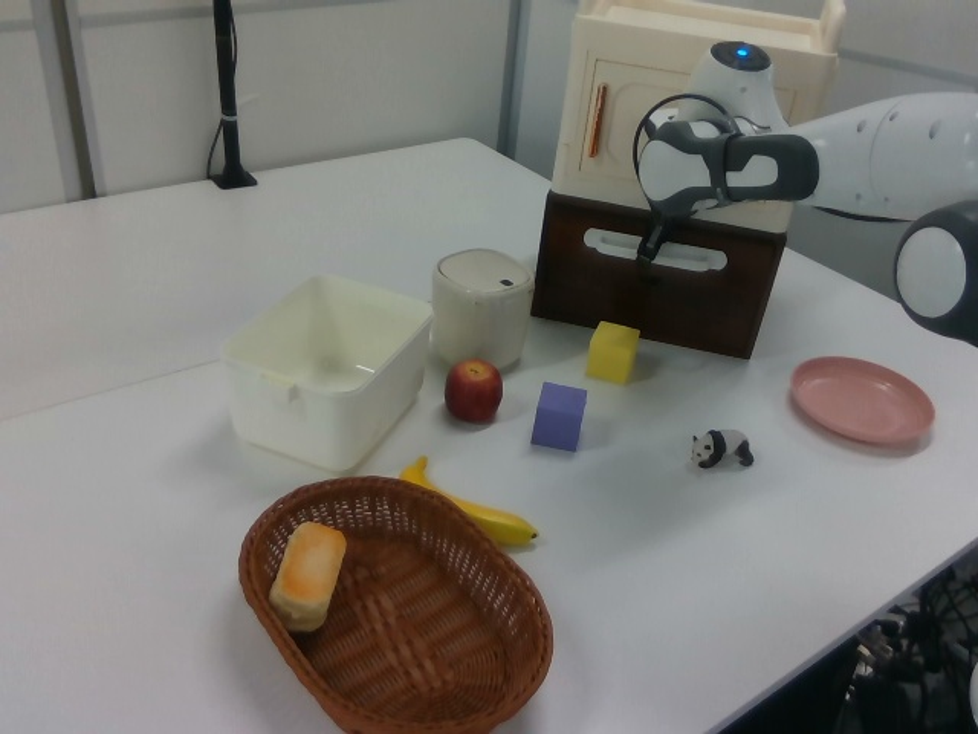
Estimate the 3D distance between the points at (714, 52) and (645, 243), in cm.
27.1
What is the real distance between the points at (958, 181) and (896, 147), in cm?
6.5
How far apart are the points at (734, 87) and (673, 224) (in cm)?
24.4
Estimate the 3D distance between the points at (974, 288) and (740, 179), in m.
0.295
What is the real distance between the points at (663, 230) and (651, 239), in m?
0.020
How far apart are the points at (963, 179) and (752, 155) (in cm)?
20.7
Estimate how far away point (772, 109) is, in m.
1.029
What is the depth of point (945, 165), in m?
0.740
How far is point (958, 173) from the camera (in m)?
0.732
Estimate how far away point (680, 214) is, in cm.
120.6
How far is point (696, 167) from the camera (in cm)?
96.1
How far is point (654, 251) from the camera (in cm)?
123.3
